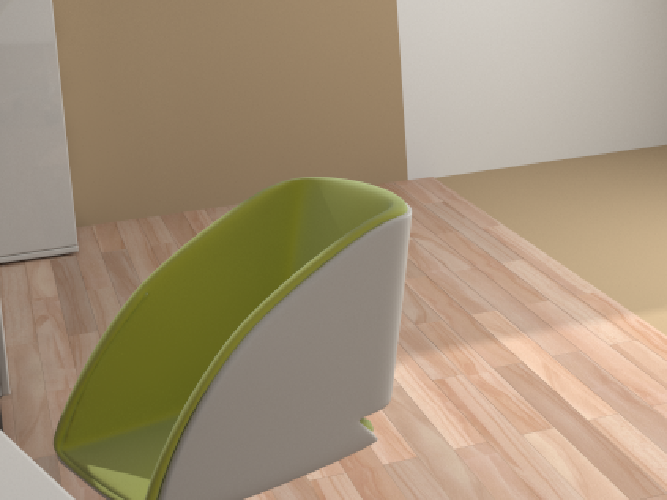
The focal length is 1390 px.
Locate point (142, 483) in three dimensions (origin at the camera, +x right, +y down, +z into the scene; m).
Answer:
(-0.29, 0.35, 2.26)

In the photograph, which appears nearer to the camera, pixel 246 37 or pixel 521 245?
pixel 521 245

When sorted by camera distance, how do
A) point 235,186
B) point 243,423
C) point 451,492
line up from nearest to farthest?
point 243,423, point 451,492, point 235,186

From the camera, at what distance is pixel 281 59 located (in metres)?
5.48

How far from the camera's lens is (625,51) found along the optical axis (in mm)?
5847

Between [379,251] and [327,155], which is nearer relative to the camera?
[379,251]

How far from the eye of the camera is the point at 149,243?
5.17 meters

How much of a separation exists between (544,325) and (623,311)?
9.8 inches

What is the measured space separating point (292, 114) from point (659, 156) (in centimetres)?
158

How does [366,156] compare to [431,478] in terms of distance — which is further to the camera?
[366,156]

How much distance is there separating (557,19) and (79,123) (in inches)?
77.8

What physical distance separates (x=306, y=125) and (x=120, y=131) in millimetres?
717

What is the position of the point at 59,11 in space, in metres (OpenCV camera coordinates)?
(-1.01, -0.88, 5.23)

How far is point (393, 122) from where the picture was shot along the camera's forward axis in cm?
567

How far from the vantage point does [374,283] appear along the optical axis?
2291mm

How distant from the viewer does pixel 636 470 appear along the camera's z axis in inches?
122

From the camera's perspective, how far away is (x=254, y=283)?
2558 millimetres

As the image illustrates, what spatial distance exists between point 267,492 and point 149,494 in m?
1.06

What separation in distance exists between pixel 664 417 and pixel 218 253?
137 centimetres

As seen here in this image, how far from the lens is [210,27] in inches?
212

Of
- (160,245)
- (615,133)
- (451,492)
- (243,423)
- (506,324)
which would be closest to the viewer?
(243,423)

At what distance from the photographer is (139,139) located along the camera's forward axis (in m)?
5.43

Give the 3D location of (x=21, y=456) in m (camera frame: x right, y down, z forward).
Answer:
(-0.37, 0.24, 1.80)
